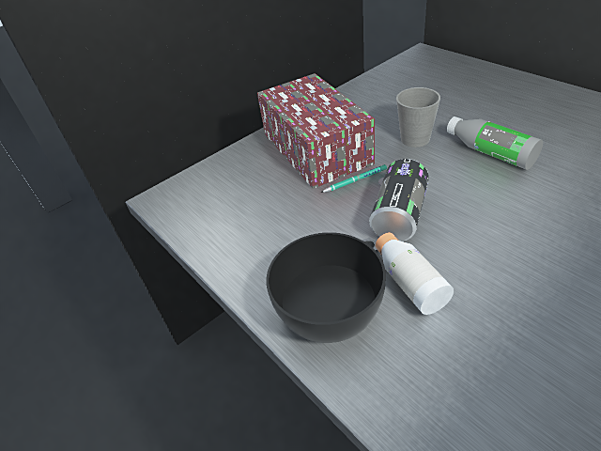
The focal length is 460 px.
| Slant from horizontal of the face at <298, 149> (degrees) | 90 |
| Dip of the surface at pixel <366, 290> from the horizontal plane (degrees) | 1 |
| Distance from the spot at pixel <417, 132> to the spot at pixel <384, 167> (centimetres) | 9.0 |
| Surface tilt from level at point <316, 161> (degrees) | 90 |
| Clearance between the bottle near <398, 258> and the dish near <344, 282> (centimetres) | 1.3 |
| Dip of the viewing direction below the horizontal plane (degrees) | 43 |
